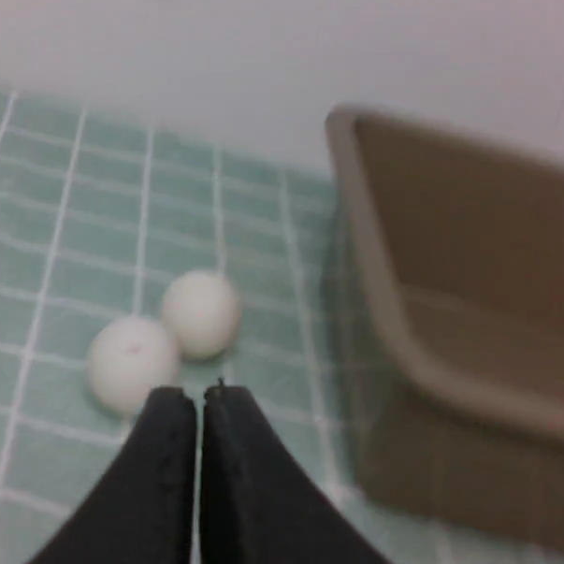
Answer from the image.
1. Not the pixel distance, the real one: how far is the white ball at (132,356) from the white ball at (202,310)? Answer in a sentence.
The straight-line distance between the white ball at (132,356) and the white ball at (202,310) is 5.7 centimeters.
